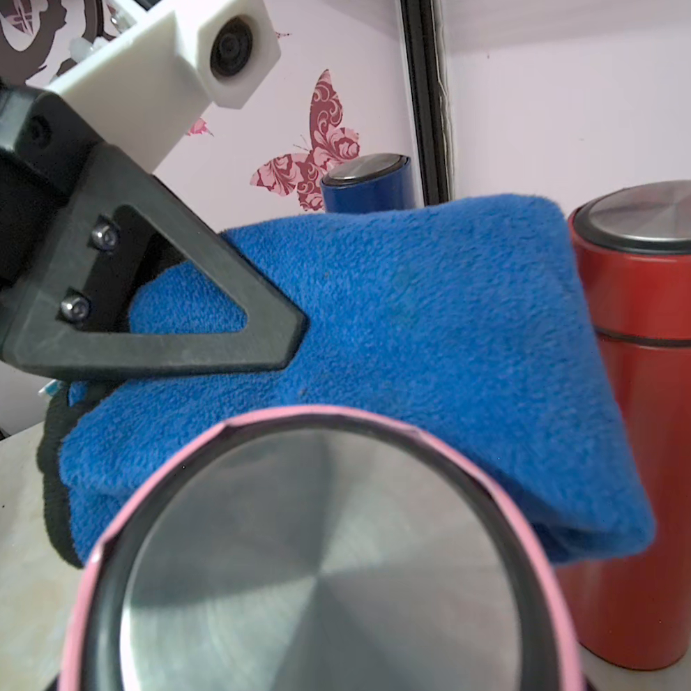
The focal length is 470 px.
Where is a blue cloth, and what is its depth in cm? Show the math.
Position in the image: (450, 339)
Edges: (77, 424), (604, 371)
Size in pixels = sqrt((604 - 77)**2 + (424 - 371)**2) = 530 px
Real size ~ 13.7 cm
Distance = focal length * real size / size in pixels = 470 * 13.7 / 530 = 12.1 cm
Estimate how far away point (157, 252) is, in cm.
14.9
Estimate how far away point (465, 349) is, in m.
0.112
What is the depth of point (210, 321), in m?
0.133
